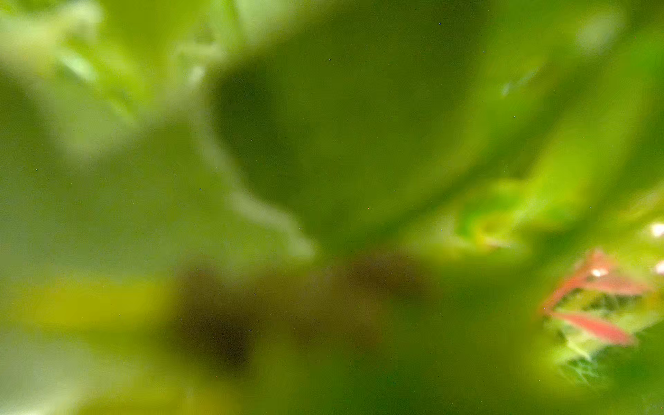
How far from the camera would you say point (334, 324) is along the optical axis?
8.6 cm
